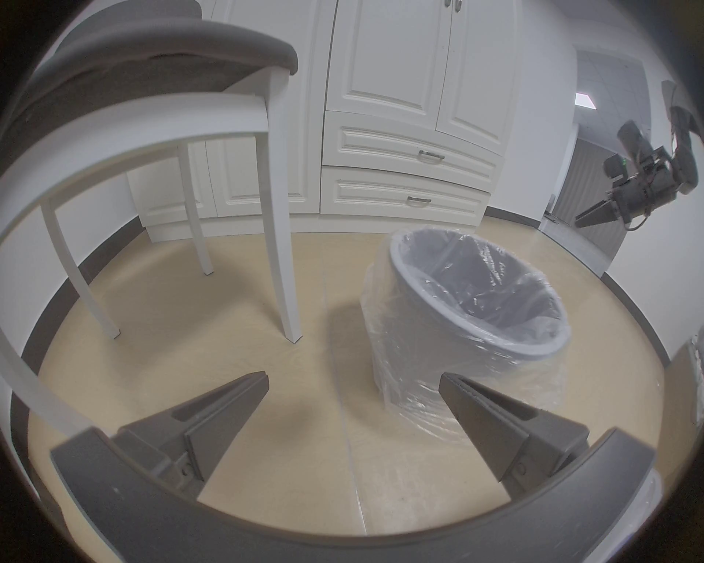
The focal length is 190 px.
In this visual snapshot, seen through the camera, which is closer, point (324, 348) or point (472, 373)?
point (472, 373)

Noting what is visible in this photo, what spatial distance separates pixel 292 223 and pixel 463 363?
0.733 metres

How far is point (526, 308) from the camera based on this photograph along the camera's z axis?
204mm

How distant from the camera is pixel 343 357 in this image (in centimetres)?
35.2

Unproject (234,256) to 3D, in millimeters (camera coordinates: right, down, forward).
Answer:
(-393, -88, 575)

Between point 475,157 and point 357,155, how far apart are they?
0.503 m

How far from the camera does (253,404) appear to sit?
3.07 inches

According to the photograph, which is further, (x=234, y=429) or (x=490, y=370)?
(x=490, y=370)

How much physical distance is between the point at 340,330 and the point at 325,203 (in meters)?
0.490

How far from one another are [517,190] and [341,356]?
2.084 meters

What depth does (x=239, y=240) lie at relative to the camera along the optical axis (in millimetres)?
660

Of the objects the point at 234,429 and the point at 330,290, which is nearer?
the point at 234,429

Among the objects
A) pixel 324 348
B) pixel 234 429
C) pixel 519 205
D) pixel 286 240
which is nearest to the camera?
pixel 234 429

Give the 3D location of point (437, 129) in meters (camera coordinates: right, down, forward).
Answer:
(0.317, -0.562, 0.542)

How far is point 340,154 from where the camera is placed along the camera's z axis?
22.22 inches

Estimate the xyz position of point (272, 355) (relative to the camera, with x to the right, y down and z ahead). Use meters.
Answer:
(-0.152, 0.139, 0.335)

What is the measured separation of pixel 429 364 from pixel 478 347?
5.8cm

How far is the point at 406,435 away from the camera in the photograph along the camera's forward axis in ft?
0.808

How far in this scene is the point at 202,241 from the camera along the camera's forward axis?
0.432m

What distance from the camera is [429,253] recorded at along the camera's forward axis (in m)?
0.272

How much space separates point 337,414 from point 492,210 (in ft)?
6.405

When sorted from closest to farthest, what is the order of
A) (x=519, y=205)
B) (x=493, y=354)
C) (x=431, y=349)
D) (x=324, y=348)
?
(x=493, y=354), (x=431, y=349), (x=324, y=348), (x=519, y=205)

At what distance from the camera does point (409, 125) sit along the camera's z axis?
0.522m
